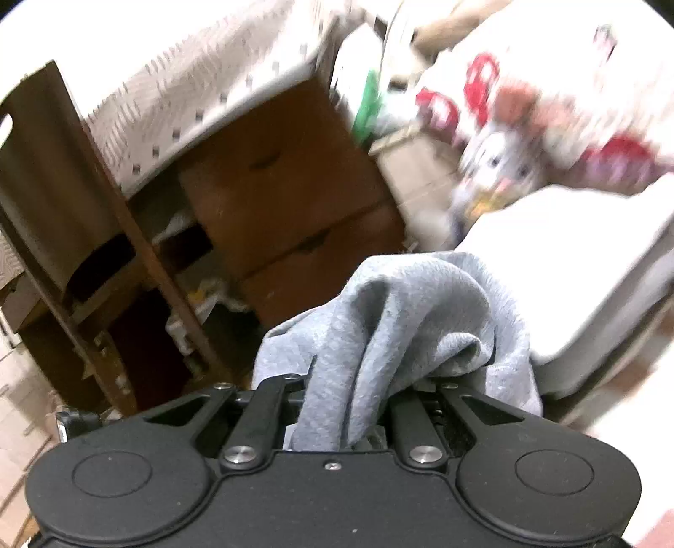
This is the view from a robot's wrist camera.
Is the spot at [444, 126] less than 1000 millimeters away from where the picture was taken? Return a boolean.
true
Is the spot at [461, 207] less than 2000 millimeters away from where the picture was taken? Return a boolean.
true
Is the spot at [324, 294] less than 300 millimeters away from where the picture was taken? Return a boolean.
false
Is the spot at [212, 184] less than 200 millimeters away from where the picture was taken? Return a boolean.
false
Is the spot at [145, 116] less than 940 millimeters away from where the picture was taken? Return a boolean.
true
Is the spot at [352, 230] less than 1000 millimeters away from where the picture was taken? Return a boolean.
true
